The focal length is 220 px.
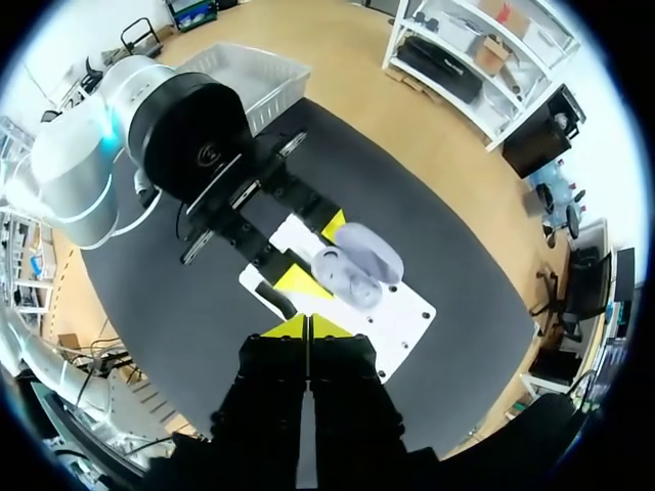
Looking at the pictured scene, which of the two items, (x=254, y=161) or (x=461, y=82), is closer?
(x=254, y=161)

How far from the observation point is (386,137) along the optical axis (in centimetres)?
125.5

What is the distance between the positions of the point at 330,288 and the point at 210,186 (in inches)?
4.03

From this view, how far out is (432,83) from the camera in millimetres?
1229

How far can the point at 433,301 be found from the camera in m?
0.326

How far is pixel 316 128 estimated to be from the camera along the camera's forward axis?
1.263 feet

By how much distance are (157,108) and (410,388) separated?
1.541 ft

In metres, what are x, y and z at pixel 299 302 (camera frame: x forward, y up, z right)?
(0.316, -0.096, -0.024)

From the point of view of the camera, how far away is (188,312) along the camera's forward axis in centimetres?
30.9

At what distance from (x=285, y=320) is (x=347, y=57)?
2088 mm

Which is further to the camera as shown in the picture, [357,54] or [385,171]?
[357,54]

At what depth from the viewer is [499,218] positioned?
3.829 feet

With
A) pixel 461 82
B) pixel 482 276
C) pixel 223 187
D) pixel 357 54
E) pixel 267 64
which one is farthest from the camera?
pixel 357 54

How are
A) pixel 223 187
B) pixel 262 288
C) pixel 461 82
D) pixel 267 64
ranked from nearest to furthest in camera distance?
pixel 223 187 < pixel 262 288 < pixel 267 64 < pixel 461 82

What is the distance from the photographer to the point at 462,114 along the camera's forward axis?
134.4 centimetres

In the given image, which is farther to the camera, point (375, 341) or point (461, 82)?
point (461, 82)

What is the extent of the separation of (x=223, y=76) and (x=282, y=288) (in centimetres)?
59.5

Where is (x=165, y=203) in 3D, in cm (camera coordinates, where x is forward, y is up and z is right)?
(34.4, 6.8, -29.1)

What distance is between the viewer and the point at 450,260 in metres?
0.340

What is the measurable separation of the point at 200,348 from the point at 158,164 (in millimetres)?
334

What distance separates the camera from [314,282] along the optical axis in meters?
0.135

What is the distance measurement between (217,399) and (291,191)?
384mm

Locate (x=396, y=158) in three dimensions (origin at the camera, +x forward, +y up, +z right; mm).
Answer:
(1229, 504, 510)
